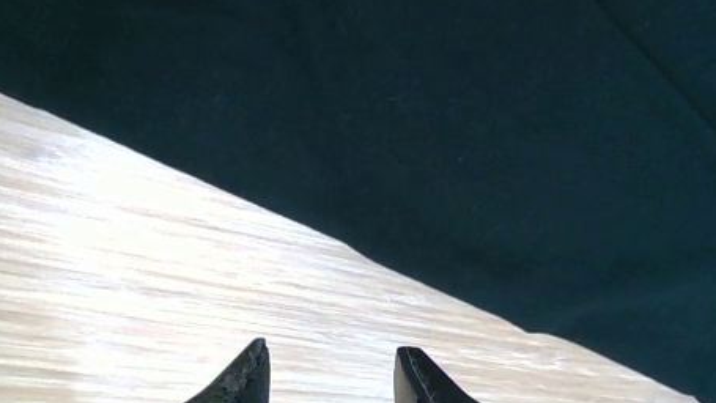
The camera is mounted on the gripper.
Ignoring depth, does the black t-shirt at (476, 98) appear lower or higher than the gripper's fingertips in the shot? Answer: higher
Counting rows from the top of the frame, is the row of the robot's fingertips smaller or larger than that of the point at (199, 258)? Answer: larger
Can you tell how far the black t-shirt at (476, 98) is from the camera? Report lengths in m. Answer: about 0.230m
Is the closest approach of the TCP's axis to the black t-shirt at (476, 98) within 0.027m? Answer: no
